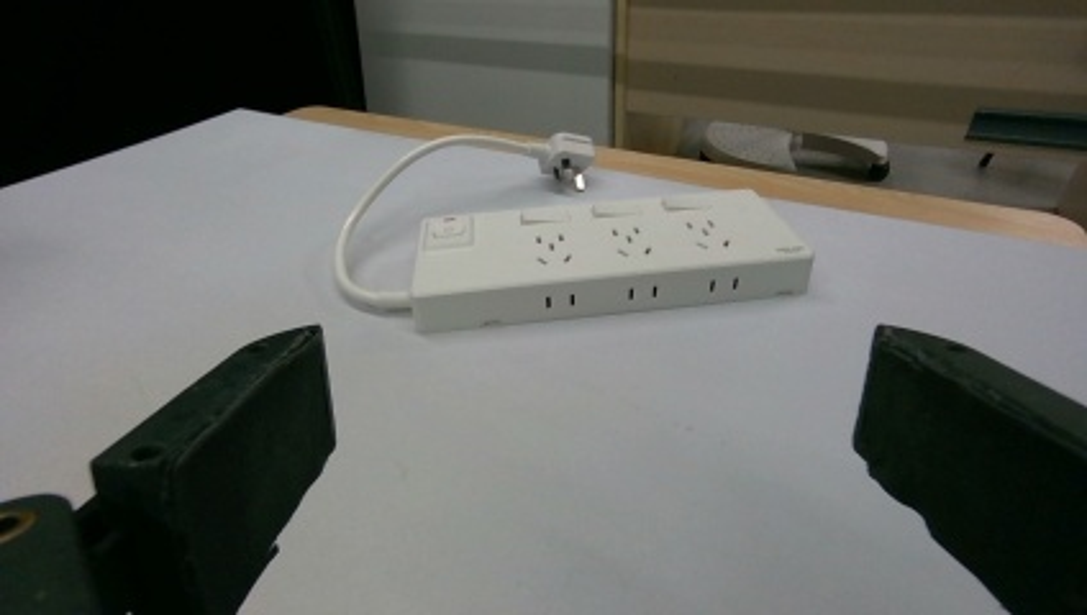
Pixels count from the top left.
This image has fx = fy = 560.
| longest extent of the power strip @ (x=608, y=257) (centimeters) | 20.8 |
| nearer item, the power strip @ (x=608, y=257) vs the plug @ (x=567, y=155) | power strip |
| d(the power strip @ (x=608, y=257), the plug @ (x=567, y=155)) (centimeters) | 14.1 |
